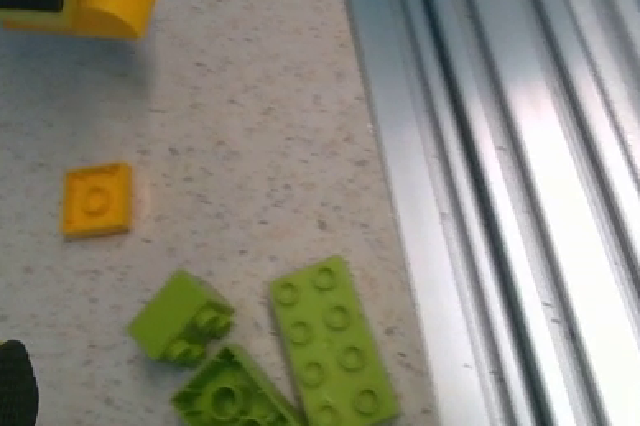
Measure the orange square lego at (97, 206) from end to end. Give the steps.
Actual span ~ 3.4 cm
Opposite edges: (97, 166), (97, 236)
Span in the image = 236 - 166 = 70 px
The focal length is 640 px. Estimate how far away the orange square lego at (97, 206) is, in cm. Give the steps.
Depth = focal length * actual span / span in the image = 640 * 3.4 / 70 = 31.1 cm
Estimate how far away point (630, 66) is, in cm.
28.0
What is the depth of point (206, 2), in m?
0.344
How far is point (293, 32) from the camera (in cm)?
32.5
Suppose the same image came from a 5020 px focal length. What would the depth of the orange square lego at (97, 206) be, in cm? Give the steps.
Depth = focal length * actual span / span in the image = 5020 * 3.4 / 70 = 243.8 cm
